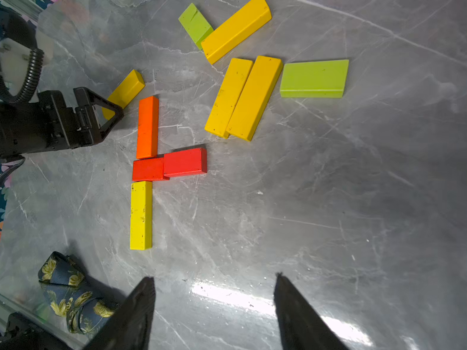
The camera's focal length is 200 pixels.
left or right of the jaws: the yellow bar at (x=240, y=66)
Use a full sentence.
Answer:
Relative to my fingers, the yellow bar at (x=240, y=66) is on my right.
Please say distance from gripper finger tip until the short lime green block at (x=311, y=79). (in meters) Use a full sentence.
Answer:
The gap between the jaw tips and the short lime green block at (x=311, y=79) is about 0.207 m.
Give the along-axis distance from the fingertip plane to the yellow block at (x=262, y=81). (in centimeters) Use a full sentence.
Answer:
Looking down the gripper's axis, the fingertips are behind the yellow block at (x=262, y=81) by 18.5 cm.
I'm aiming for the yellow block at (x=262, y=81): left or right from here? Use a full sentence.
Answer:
With the gripper as reference, the yellow block at (x=262, y=81) sits to the right.
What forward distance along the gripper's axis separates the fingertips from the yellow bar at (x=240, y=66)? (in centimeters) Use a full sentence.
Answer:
The remaining forward travel before the fingers are even with the yellow bar at (x=240, y=66) is 20.9 cm.
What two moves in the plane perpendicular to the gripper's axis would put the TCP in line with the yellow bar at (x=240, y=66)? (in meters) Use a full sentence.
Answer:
The sideways and vertical offset from the gripper's axis to the yellow bar at (x=240, y=66) is 0.038 m right and 0.089 m up.
